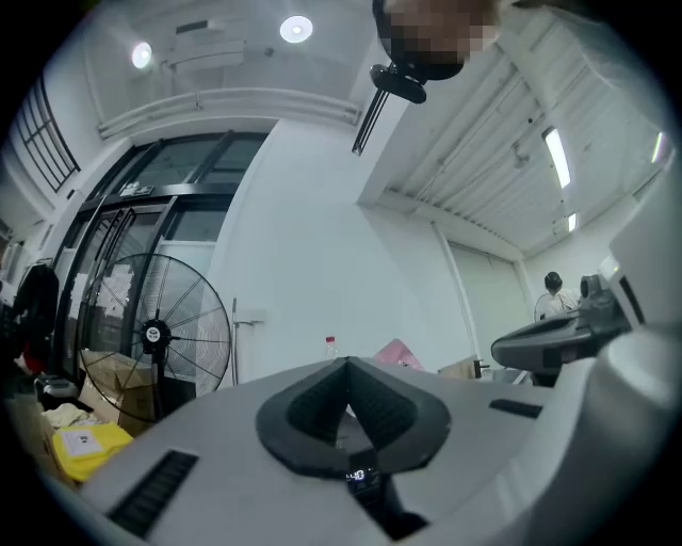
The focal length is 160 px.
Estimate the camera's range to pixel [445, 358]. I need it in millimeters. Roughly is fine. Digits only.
1175
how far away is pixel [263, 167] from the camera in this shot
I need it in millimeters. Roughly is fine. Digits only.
1418
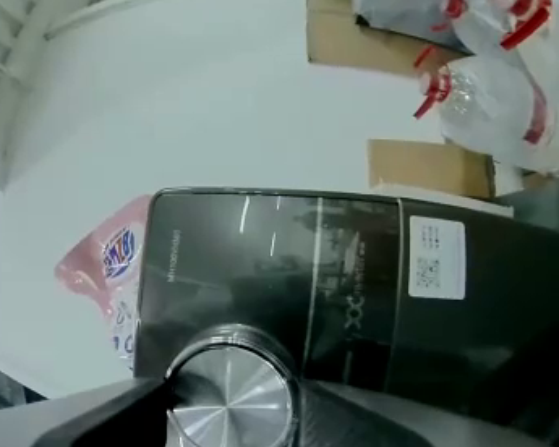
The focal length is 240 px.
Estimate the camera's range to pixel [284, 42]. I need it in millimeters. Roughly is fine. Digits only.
975
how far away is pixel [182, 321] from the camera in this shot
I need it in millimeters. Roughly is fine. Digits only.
111
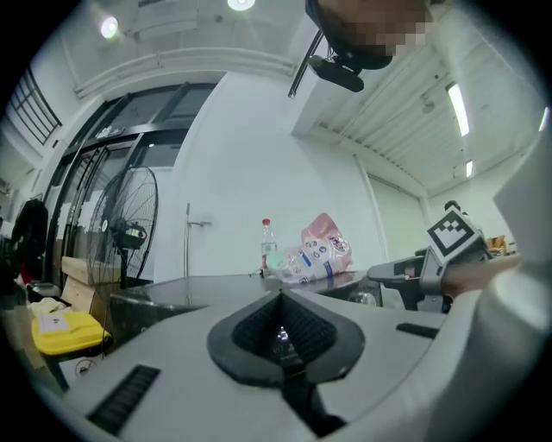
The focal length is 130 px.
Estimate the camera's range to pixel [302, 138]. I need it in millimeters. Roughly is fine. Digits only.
1485
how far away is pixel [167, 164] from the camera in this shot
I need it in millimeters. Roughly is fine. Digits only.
1367
